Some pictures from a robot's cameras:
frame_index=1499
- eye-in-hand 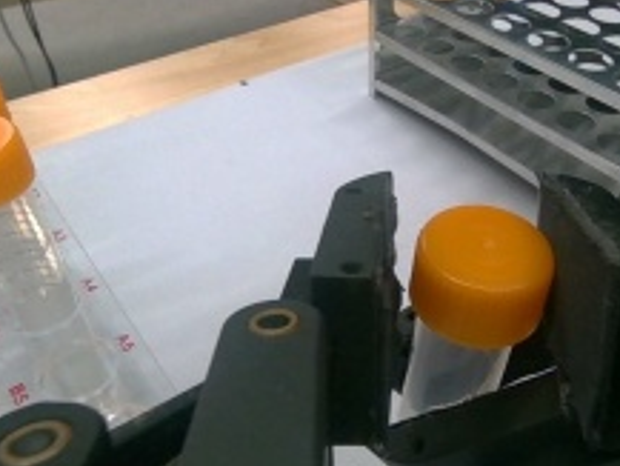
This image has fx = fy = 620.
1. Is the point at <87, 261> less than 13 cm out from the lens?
no
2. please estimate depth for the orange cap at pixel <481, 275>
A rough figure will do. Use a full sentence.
Looking through the camera, the orange cap at pixel <481, 275> is about 9 cm away.
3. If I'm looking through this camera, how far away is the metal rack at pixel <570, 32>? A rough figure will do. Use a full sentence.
The z-distance from the camera to the metal rack at pixel <570, 32> is 27 cm.
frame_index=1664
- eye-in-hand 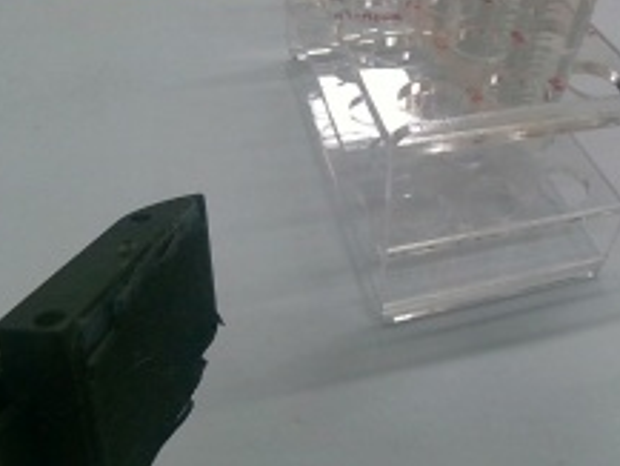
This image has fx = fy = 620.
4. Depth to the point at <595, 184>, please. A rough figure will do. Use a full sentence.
The camera sees the point at <595, 184> at a depth of 17 cm.
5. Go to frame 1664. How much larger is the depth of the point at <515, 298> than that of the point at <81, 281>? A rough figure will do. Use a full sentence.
Measured from the camera, the point at <515, 298> sits behind the point at <81, 281> by 12 cm.
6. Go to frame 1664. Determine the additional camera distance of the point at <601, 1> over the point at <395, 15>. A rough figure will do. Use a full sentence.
The additional distance from the camera to the point at <601, 1>, beyond the point at <395, 15>, is 15 cm.
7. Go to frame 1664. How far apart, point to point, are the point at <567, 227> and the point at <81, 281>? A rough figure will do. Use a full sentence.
The point at <567, 227> and the point at <81, 281> are 16 cm apart.
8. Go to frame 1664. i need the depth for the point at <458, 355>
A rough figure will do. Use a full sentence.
The distance from the camera to the point at <458, 355> comes out to 18 cm.
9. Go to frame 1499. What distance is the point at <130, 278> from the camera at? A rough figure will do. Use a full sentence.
The camera is separated from the point at <130, 278> by 27 cm.
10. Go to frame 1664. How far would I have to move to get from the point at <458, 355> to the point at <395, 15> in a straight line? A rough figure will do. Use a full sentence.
The 3D distance between the point at <458, 355> and the point at <395, 15> comes to 10 cm.
